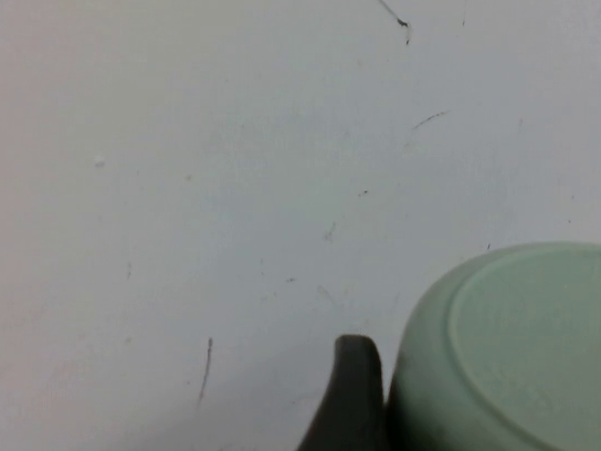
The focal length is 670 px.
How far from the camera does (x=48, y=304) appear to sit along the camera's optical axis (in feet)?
0.687

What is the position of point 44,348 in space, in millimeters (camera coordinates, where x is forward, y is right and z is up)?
(214, -80, -39)

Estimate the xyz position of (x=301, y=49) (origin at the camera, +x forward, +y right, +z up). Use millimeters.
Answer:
(245, 0, 64)

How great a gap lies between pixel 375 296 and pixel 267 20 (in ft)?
0.494

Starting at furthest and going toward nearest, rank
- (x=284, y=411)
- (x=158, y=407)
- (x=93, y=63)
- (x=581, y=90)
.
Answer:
(x=581, y=90) > (x=284, y=411) > (x=158, y=407) > (x=93, y=63)

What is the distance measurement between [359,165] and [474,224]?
110 millimetres

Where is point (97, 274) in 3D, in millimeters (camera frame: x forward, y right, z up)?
(219, -65, -16)

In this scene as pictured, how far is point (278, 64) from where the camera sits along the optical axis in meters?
0.240

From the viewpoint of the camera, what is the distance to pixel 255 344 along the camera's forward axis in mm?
280

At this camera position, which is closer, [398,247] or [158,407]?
[158,407]

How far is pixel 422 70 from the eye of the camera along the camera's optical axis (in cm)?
29.7

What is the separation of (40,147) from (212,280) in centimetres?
8.5

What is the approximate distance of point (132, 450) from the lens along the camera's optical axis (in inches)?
9.91

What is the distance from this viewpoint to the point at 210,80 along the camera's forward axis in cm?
22.3

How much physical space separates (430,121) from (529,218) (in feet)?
0.437

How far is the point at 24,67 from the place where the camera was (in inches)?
7.14

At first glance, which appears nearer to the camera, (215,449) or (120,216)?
(120,216)

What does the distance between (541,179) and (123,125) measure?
0.280 metres

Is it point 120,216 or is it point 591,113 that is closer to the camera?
point 120,216

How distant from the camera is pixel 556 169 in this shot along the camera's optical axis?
1.353ft

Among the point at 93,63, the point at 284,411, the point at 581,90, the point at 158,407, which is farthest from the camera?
the point at 581,90

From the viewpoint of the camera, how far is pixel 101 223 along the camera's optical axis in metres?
0.214

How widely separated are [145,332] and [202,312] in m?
0.024
